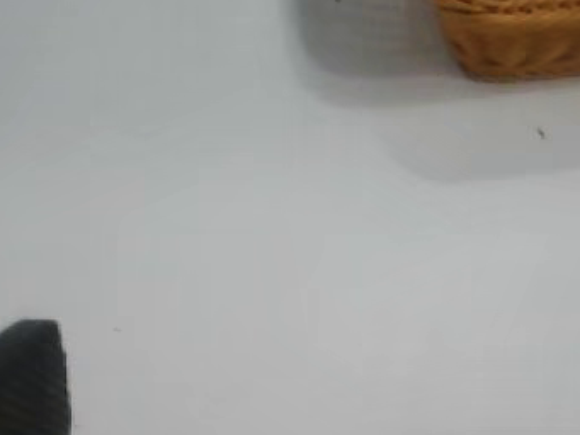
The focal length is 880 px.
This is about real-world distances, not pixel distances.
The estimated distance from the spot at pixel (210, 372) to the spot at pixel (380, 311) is 0.073 meters.
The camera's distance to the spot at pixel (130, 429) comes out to 0.344 meters.
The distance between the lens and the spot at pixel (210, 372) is 0.355 meters.
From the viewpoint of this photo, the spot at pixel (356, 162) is 0.407 meters away.
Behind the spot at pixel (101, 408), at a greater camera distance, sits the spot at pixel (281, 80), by 0.089 meters.
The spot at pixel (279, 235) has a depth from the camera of 0.388 meters.
